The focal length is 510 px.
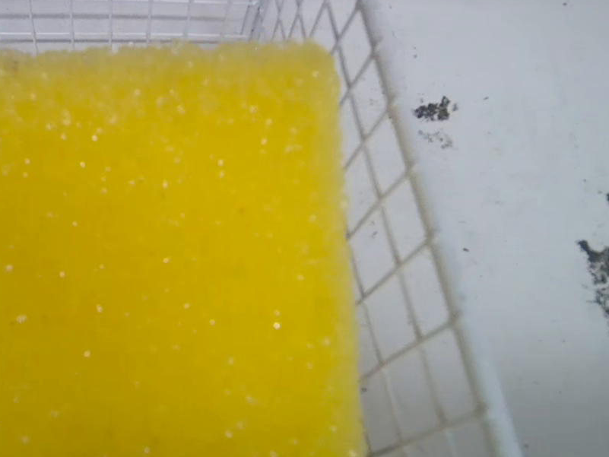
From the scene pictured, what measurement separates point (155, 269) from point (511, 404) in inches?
5.52

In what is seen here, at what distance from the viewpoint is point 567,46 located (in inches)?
11.00

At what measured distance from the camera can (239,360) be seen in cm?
7.9

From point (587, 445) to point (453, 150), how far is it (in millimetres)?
105

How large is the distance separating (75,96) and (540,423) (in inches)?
6.52

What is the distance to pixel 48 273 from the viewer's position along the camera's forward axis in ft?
0.239

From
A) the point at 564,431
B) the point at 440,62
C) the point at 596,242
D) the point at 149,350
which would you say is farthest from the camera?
the point at 440,62

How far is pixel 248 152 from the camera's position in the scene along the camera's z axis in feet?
0.282

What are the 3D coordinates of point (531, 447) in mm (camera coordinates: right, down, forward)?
(65, 62, 175)

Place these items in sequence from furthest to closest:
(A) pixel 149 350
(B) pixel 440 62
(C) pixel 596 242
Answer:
(B) pixel 440 62
(C) pixel 596 242
(A) pixel 149 350

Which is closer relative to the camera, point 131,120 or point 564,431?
point 131,120

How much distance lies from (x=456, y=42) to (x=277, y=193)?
0.199 meters

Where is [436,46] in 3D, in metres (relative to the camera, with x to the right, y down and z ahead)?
(0.053, -0.073, 0.255)

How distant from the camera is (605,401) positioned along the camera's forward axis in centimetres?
19.2

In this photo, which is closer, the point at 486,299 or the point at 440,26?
the point at 486,299

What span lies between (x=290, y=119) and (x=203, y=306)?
1.28 inches

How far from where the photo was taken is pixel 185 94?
0.085 m

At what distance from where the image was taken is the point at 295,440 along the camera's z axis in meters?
0.079

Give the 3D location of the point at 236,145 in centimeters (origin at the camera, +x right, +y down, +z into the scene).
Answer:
(-1.2, -1.3, 8.6)

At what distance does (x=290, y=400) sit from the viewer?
0.080 m

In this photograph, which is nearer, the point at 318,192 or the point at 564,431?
the point at 318,192

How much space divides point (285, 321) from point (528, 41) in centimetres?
23.3

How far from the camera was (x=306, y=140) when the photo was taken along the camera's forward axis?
0.292 feet
